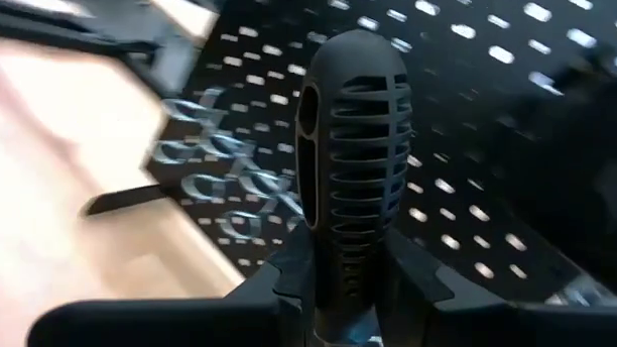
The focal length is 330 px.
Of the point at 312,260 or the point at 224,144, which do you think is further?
the point at 224,144

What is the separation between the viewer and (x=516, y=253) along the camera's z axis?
0.197 metres

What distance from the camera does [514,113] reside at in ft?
0.632

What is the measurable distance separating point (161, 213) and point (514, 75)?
306 mm

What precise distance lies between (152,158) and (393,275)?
286 millimetres

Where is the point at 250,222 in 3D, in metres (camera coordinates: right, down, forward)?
(-0.047, 0.039, 0.262)

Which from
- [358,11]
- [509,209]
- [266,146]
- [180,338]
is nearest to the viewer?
[180,338]

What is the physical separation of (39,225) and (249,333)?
0.277 m

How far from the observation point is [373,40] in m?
0.072

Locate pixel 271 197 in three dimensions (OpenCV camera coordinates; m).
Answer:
(-0.028, 0.018, 0.251)

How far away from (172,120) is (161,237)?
0.104 meters

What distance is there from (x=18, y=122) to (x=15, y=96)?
47 millimetres

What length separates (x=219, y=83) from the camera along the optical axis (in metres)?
0.261

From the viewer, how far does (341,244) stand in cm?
8.1

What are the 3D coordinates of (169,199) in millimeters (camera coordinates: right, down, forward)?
(-130, 24, 305)

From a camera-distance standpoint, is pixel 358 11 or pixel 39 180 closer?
pixel 358 11

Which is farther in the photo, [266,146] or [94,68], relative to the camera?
[94,68]

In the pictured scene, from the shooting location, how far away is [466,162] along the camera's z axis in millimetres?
207

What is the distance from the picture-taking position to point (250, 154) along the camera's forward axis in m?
0.257

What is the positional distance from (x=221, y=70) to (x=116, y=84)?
0.928 ft

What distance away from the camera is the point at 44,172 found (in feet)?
0.899

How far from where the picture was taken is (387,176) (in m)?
0.075

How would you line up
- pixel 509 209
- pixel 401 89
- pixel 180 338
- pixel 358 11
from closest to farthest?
1. pixel 180 338
2. pixel 401 89
3. pixel 509 209
4. pixel 358 11
